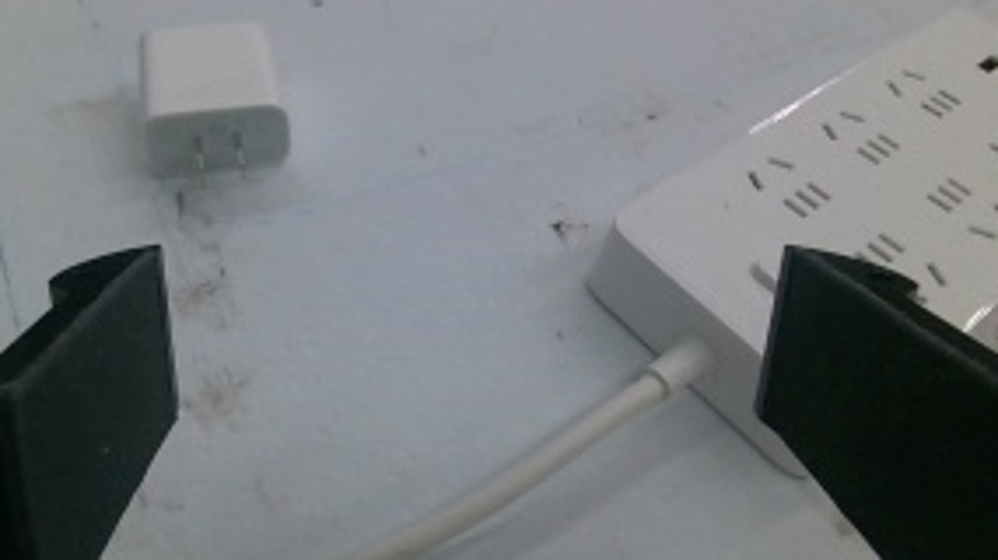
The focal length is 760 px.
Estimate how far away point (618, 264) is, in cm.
22.2
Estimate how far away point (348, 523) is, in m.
0.190
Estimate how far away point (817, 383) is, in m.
0.093
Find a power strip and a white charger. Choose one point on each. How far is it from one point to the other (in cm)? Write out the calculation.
Power strip: pixel (936, 166), depth ≈ 24.5 cm
White charger: pixel (211, 89), depth ≈ 24.7 cm
Difference across the image ≈ 23.7 cm
Depth difference = 24.7 − 24.5 = 0.2 cm
Straight-line distance = √(difference across the image² + depth difference²) = √(23.7² + 0.2²) = 23.7 cm
